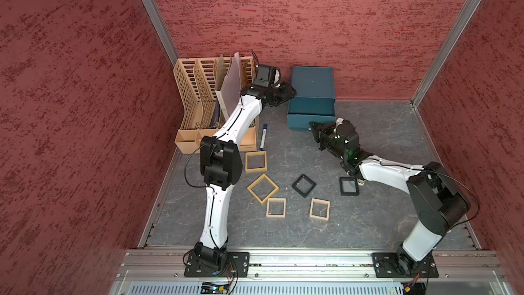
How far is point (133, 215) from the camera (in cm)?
80.8
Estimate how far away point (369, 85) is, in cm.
120.2
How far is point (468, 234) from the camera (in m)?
0.844
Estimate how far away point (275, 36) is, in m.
0.986
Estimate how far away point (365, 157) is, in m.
0.686
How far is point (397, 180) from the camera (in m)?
0.558
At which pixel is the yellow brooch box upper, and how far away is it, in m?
(254, 162), 1.005 m
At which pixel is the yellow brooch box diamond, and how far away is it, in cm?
(262, 187), 92.9 cm
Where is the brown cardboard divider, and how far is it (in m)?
(221, 70), 0.969 m
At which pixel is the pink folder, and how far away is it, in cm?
(232, 83), 94.0 cm
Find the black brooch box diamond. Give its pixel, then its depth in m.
(304, 195), 0.913 m
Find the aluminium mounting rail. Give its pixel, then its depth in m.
(272, 267), 0.767 m
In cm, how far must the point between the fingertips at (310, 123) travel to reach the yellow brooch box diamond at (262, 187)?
32.5
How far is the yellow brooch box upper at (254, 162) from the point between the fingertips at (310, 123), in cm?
31.2
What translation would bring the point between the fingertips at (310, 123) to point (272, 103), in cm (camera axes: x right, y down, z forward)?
-14.9, -7.7, 0.7
